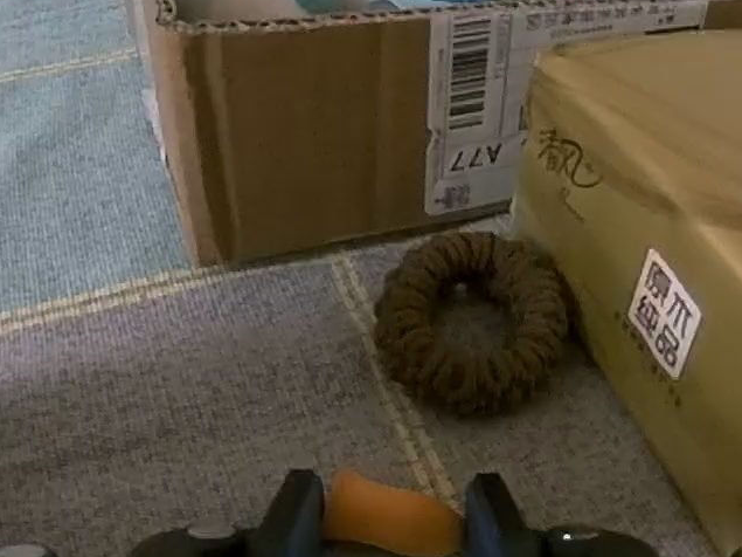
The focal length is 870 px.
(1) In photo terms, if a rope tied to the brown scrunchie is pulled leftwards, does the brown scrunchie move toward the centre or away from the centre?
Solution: Toward the centre
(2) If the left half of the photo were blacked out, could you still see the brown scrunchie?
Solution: Yes
